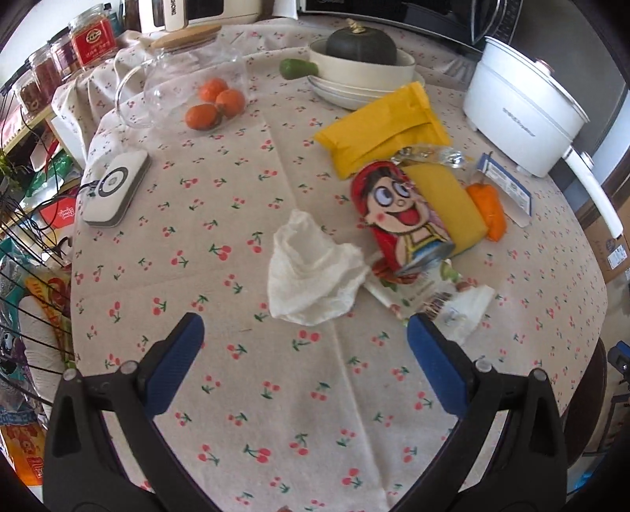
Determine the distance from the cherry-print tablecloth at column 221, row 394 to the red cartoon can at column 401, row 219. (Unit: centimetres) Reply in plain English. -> distance from the cherry-print tablecloth at column 221, row 394 to the red cartoon can at column 401, row 219 is roughly 16 centimetres
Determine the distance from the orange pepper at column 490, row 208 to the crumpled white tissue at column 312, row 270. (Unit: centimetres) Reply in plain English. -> distance from the orange pepper at column 490, row 208 to the crumpled white tissue at column 312, row 270 is roughly 18 centimetres
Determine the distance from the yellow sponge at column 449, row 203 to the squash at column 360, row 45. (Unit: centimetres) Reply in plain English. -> distance from the yellow sponge at column 449, row 203 to the squash at column 360, row 45 is roughly 23 centimetres
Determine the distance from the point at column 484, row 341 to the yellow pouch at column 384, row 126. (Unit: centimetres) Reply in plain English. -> distance from the point at column 484, row 341 to the yellow pouch at column 384, row 126 is roughly 21 centimetres
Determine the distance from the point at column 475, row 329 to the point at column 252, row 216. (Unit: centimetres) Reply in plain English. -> distance from the point at column 475, row 329 to the point at column 252, row 216 is roughly 21 centimetres
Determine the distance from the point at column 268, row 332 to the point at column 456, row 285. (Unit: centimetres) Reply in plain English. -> distance from the point at column 268, row 332 to the point at column 456, row 285 is roughly 15 centimetres
